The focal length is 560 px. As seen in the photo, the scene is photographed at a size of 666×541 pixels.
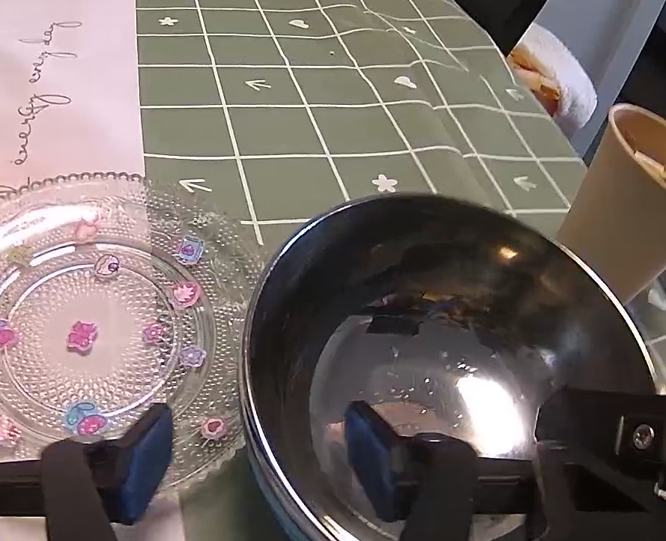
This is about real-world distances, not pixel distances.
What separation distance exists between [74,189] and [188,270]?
2.85 inches

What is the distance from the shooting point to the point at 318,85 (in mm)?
340

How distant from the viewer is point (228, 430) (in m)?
0.184

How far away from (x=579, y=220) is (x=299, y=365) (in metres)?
0.161

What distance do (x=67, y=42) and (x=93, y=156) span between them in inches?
5.12

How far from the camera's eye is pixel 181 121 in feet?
0.941

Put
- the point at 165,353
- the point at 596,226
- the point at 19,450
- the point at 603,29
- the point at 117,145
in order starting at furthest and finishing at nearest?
the point at 603,29, the point at 117,145, the point at 596,226, the point at 165,353, the point at 19,450

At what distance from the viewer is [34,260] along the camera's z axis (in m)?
0.206

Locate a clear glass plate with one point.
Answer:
(61, 321)

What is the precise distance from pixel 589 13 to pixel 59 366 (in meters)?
1.313

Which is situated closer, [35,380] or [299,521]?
[299,521]

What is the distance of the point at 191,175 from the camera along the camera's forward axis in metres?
0.261

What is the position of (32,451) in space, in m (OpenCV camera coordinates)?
(-0.097, 0.060, 0.158)

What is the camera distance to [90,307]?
0.656ft

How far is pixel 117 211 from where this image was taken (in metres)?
0.234

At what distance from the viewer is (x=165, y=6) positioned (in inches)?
14.91

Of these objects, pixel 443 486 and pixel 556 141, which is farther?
pixel 556 141

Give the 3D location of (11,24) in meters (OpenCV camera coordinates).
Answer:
(-0.225, -0.182, 0.327)
